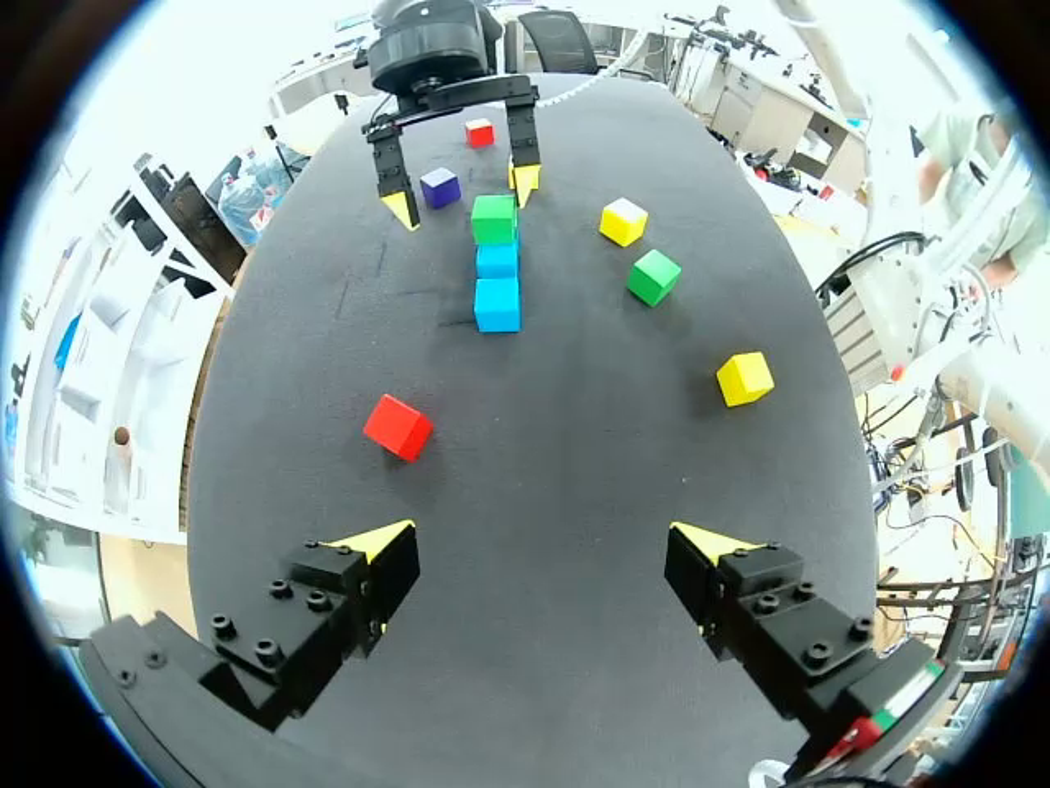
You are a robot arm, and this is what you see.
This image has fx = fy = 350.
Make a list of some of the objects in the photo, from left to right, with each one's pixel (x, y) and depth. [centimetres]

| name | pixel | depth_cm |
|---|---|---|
| red cube | [392, 424] | 20.2 |
| purple cube | [440, 186] | 28.6 |
| red cube | [479, 133] | 34.0 |
| green cube | [493, 217] | 22.5 |
| blue cube | [493, 261] | 24.6 |
| blue cube | [497, 301] | 23.3 |
| yellow cube | [624, 222] | 26.6 |
| green cube | [652, 278] | 24.4 |
| yellow cube | [744, 378] | 21.6 |

